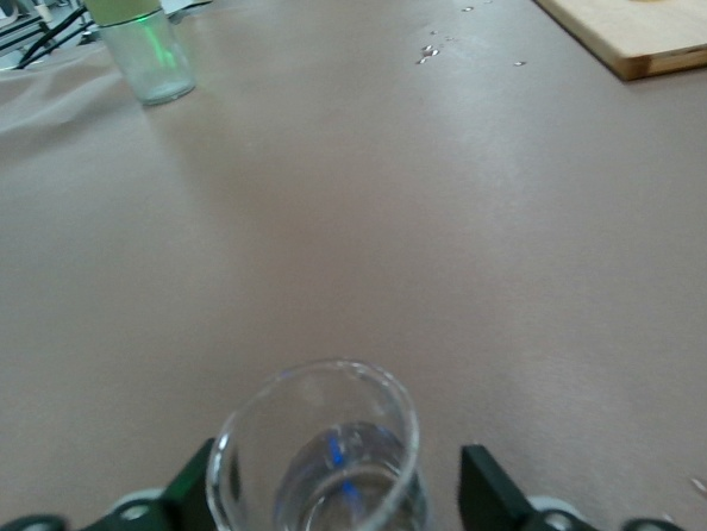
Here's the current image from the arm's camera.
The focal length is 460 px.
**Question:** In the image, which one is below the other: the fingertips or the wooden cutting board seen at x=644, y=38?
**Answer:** The fingertips.

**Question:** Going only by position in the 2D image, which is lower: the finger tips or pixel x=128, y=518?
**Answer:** Pixel x=128, y=518.

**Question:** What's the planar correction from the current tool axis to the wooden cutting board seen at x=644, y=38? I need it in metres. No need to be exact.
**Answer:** Right by 0.21 metres, up by 0.23 metres.

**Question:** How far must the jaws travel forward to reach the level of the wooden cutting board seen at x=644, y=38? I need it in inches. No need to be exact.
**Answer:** 8 inches.

